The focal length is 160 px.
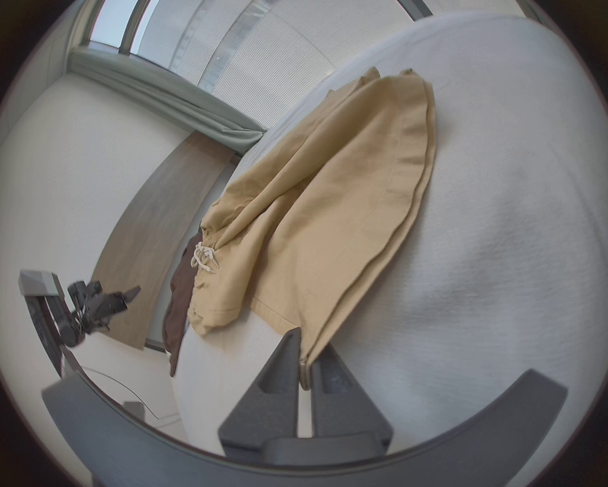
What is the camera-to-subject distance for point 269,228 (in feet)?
0.524

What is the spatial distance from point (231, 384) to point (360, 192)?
199 millimetres

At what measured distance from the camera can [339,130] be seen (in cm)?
11.4

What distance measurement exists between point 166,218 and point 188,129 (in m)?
0.770

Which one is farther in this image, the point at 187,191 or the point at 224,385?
the point at 187,191

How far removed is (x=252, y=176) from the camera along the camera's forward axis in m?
0.205

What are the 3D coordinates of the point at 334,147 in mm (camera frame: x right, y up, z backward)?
(27, 83, -127)

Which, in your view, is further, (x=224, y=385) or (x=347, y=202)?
(x=224, y=385)

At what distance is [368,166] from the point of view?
100 mm

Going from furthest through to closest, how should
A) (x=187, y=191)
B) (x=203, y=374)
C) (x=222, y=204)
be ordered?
(x=187, y=191) > (x=222, y=204) > (x=203, y=374)

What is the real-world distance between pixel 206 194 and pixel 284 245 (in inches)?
44.04

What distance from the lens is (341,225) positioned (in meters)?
0.103

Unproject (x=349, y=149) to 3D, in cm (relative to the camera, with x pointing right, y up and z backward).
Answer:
(3.5, 6.9, -10.8)

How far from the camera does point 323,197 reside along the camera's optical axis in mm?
118

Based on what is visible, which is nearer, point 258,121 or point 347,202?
point 347,202

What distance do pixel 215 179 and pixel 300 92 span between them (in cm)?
84.5

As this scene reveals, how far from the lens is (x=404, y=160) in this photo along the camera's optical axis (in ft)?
0.277

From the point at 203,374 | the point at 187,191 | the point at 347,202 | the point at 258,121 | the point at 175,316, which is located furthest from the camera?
the point at 258,121

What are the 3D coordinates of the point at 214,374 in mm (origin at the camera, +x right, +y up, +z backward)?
(-105, -156, -150)

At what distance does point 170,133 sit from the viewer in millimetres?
886

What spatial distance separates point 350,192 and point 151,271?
101.3cm

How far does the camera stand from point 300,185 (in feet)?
0.519

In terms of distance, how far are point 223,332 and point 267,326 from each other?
0.103m
